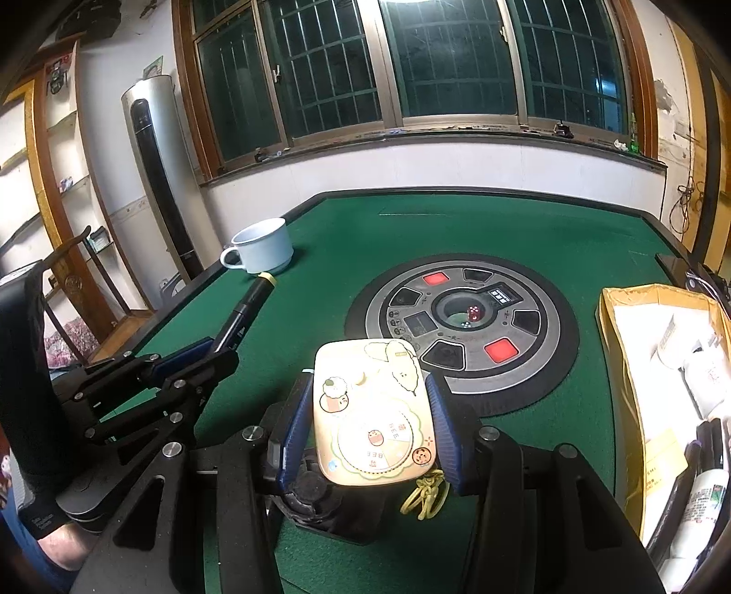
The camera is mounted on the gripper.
Operator: Report the point-to-point distance between the spot at column 488, row 152 and the spot at column 396, row 224. (in meters) Leave out the unit.
Robot: 0.889
Operator: Could you check if the spot at column 520, row 180 is closer to the camera than 0.6 metres? True or false?
Robot: False.
Operator: Next: the spot at column 418, row 336 or the spot at column 522, row 228, which is closer to the camera?
Robot: spot at column 418, row 336
Operator: how far the spot at column 189, row 368 from the spot at column 522, row 228
(in meters) Leave out the unit.
Robot: 0.456
Operator: Estimate depth: the spot at column 189, row 368. (in meters) Leave out the unit.
Robot: 0.136
Operator: Depth estimate for the spot at column 215, row 329, please. (in meters) Leave out the unit.
Robot: 0.310
Operator: How far from the spot at column 418, row 336 is the spot at column 520, row 180? (in meters) Leave out the unit.
Robot: 1.157
